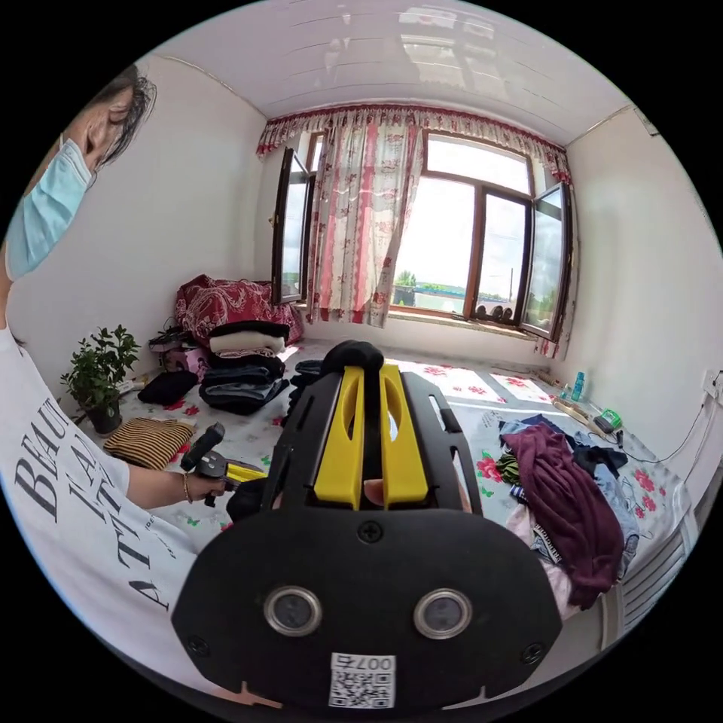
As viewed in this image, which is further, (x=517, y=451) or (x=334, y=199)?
(x=334, y=199)

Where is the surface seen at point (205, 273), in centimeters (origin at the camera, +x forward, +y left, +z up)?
(151.8, 145.7, 87.8)

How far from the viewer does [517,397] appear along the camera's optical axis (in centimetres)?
130.2

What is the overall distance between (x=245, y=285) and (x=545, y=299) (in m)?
2.814

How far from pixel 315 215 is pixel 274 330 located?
4.833 ft

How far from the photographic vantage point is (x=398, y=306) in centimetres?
209.4

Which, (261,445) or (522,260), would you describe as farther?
(522,260)

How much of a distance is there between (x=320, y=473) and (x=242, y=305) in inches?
70.87

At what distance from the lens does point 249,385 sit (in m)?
0.897

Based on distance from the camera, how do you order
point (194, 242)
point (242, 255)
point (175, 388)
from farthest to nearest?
1. point (242, 255)
2. point (194, 242)
3. point (175, 388)

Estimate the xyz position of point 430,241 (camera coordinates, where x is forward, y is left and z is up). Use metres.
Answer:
(1.824, -0.680, 1.261)

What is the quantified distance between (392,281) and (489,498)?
1816mm

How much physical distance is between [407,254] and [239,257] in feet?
5.911

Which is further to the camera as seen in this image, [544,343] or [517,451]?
[544,343]

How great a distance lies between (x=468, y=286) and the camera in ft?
6.290

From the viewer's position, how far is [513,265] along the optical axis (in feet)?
5.733

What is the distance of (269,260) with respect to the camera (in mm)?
2072

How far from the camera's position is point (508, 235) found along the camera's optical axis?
5.392 feet

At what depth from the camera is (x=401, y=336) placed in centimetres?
202.8

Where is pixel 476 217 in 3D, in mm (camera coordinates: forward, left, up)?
(1633, -1162, 1530)

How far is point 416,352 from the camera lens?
204.2 cm

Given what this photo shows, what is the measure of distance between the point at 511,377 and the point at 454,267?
121.7cm

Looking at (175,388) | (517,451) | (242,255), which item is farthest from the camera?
(242,255)
